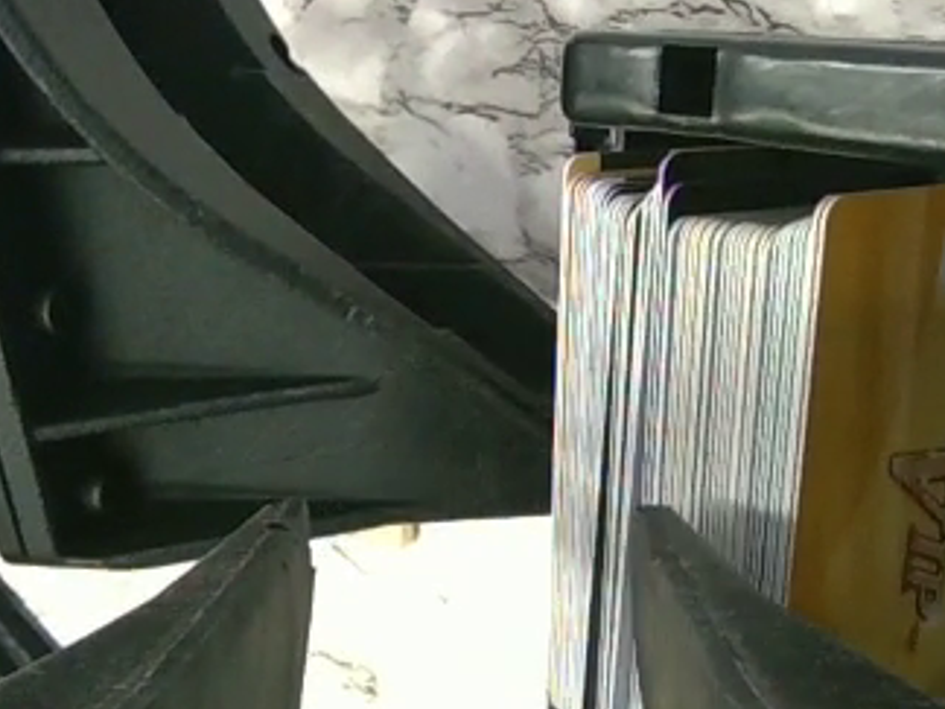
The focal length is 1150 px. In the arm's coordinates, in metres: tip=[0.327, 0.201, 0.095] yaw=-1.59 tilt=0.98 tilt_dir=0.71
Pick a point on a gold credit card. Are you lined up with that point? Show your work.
Gold credit card: pixel (943, 281)
Where the gripper would land if lowered vertically: (799, 419)
Gap right in the image ≈ 0.044 m
Gap up in the image ≈ 0.032 m
Image right, in the arm's axes = (cos(yaw), sin(yaw)) = (cos(-1.59), sin(-1.59)) = (-0.019, -1.000)
Image up, in the arm's axes = (-sin(yaw), cos(yaw)) = (1.000, -0.019)
Move = gap right × image right + gap up × image up = 0.044 × (-0.019, -1.000) + 0.032 × (1.000, -0.019) = (0.031, -0.045) m
Goal = tip + move = (0.327, 0.201) + (0.031, -0.045) = (0.358, 0.156) m
Length of the move = √(0.031² + (-0.045)²) = 0.055 m
Lined up (within 0.02 m)? 0.055 ≥ 0.02, so no
